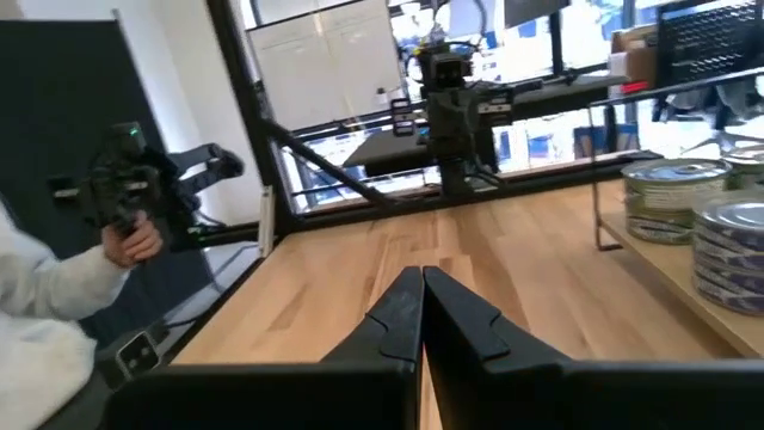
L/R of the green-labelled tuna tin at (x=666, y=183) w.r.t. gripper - right
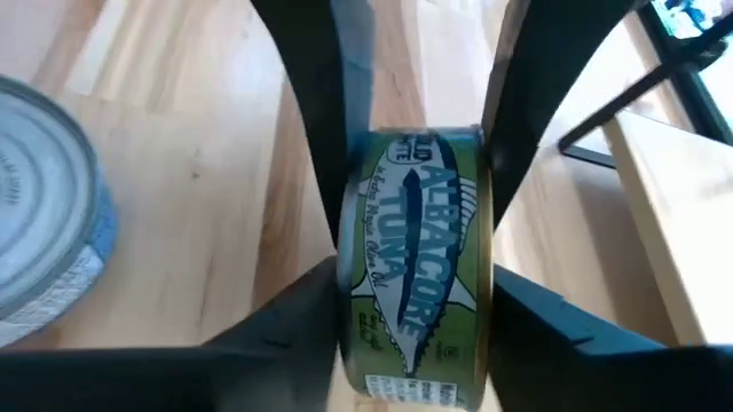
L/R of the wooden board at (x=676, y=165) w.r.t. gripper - right
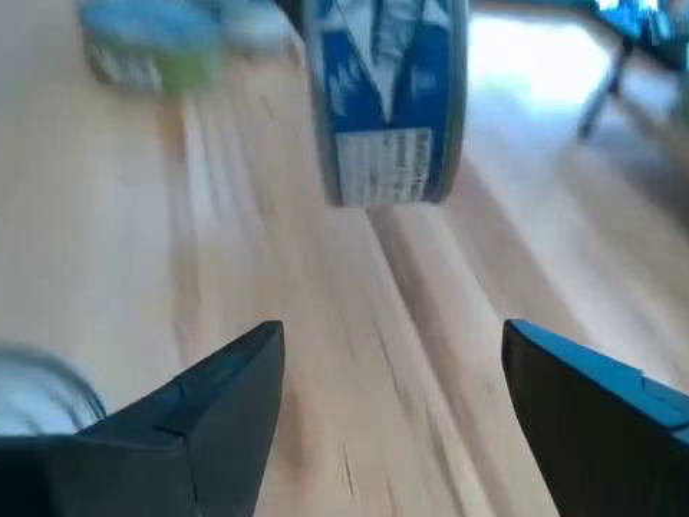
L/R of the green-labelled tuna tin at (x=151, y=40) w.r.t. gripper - left
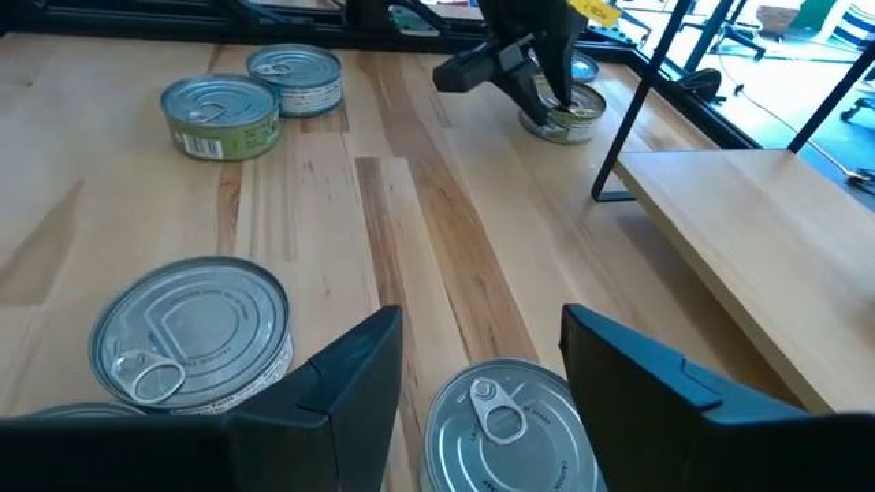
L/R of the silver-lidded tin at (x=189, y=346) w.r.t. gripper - left
